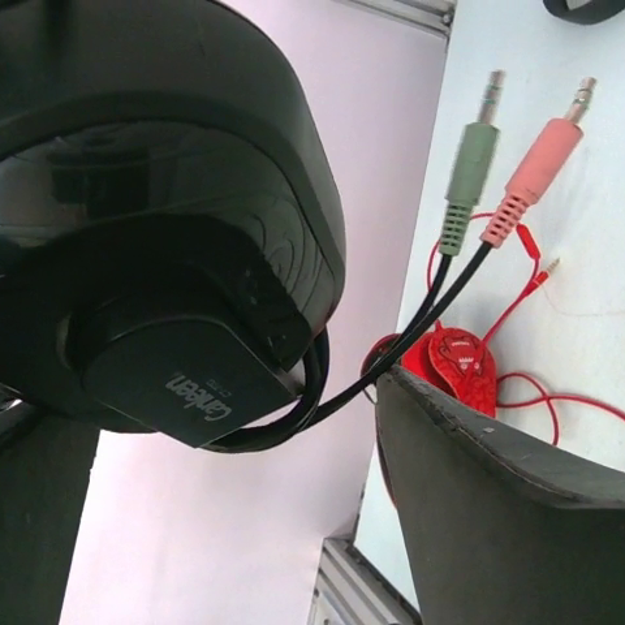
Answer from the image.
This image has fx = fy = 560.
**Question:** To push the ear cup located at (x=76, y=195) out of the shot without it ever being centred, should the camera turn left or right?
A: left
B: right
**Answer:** B

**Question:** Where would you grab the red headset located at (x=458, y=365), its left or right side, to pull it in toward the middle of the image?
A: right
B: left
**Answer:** B

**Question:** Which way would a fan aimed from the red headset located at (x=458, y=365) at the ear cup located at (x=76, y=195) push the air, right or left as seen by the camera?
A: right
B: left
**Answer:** B

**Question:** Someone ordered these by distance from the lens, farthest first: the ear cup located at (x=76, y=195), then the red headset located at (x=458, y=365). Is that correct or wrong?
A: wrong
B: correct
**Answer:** A

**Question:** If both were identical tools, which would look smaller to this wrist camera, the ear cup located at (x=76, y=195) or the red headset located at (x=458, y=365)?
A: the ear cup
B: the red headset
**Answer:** B

